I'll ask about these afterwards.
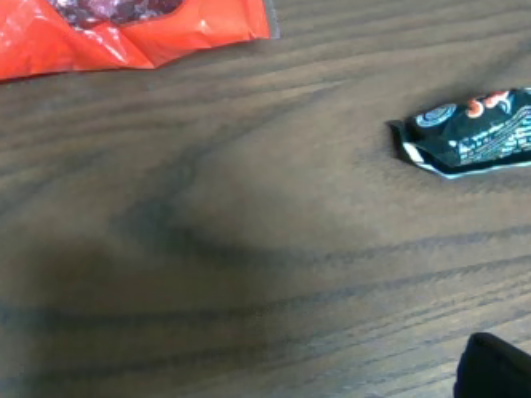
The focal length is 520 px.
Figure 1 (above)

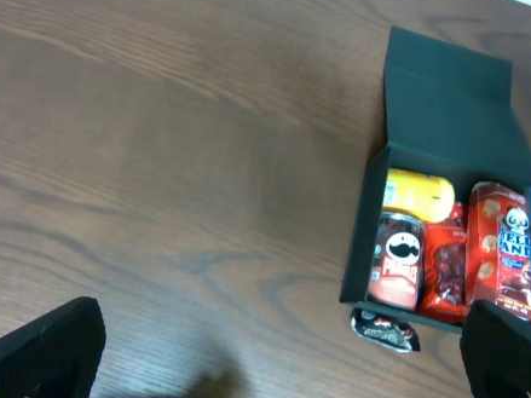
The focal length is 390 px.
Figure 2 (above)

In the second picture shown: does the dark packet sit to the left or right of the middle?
Right
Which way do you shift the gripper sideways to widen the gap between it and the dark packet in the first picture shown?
Left
